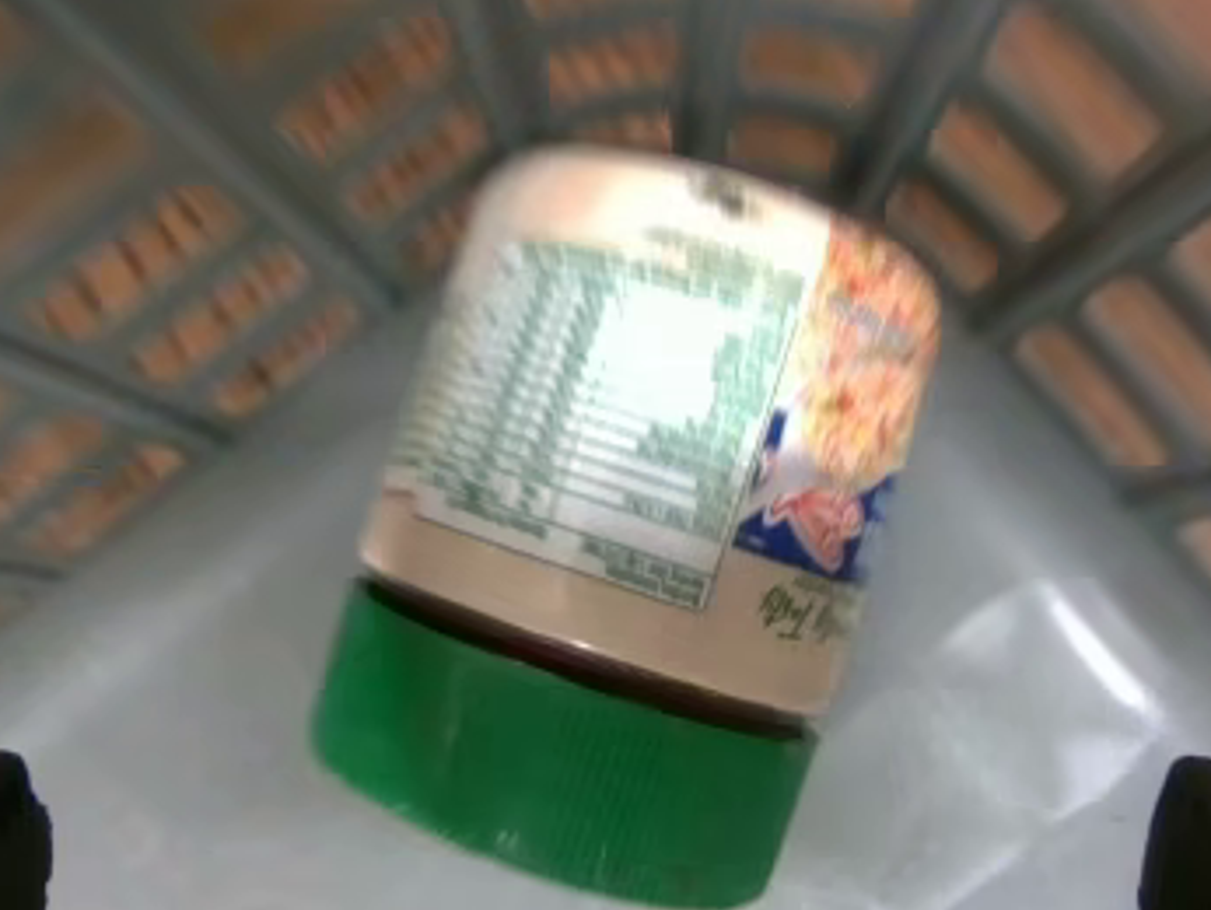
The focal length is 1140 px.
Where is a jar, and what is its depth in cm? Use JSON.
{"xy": [663, 407], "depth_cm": 12.9}
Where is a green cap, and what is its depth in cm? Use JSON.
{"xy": [614, 796], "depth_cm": 12.7}
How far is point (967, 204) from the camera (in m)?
0.16
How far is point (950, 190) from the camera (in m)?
0.16
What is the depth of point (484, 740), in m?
0.13
